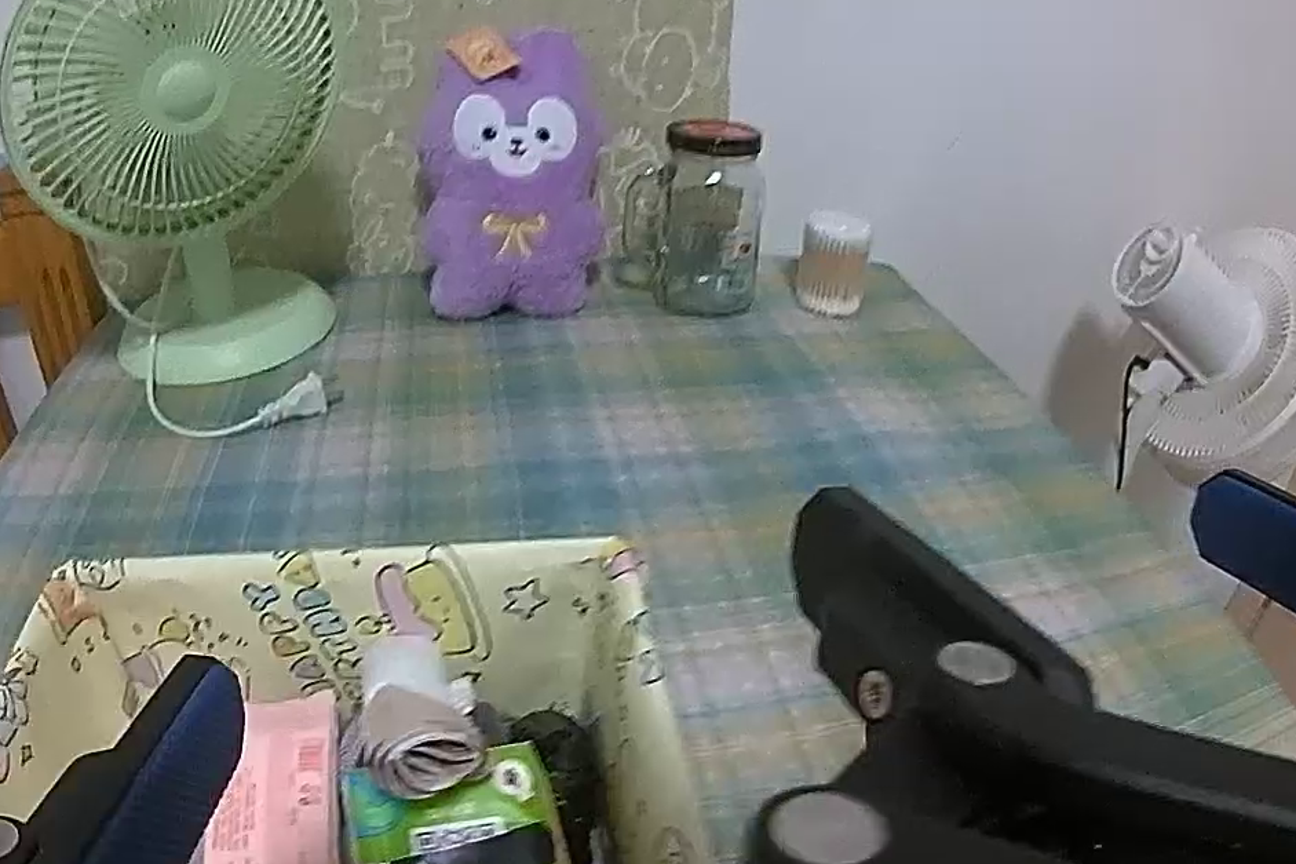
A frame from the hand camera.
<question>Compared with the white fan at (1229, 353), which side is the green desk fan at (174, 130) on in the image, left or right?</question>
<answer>left</answer>
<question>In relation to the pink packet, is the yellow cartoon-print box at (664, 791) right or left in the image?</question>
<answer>right</answer>
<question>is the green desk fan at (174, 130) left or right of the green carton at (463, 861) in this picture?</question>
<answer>left</answer>
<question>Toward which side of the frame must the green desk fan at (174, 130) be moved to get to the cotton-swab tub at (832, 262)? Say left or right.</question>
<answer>right</answer>
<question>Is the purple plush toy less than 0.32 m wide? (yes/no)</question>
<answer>yes</answer>
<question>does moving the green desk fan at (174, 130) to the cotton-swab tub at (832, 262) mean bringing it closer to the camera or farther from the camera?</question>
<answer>farther</answer>
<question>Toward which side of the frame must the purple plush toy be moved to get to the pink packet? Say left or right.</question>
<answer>left</answer>
